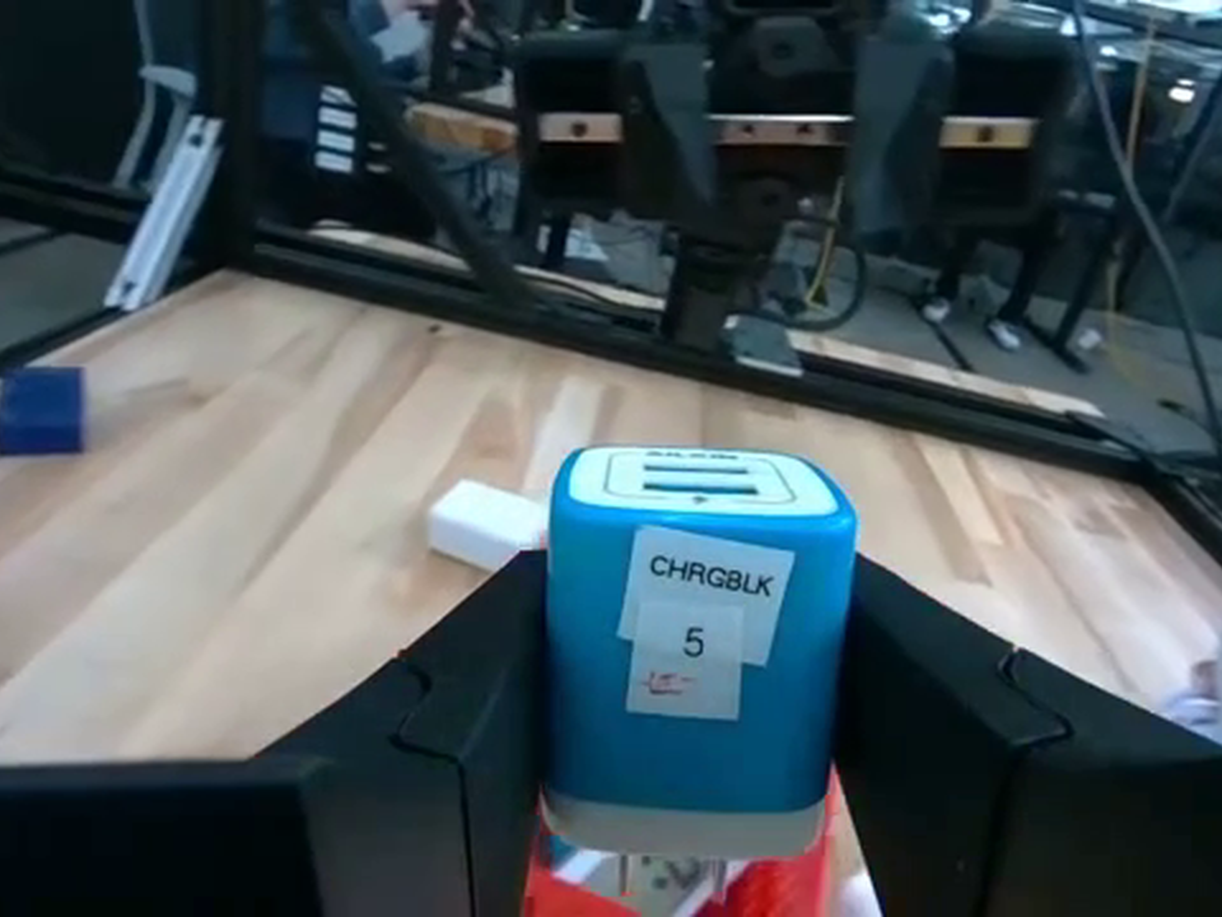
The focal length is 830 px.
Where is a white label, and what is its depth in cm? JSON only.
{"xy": [686, 645], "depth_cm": 8.6}
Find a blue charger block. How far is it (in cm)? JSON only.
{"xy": [42, 390], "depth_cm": 39.3}
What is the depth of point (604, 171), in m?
0.302
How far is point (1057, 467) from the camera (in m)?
0.640
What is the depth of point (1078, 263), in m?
4.069
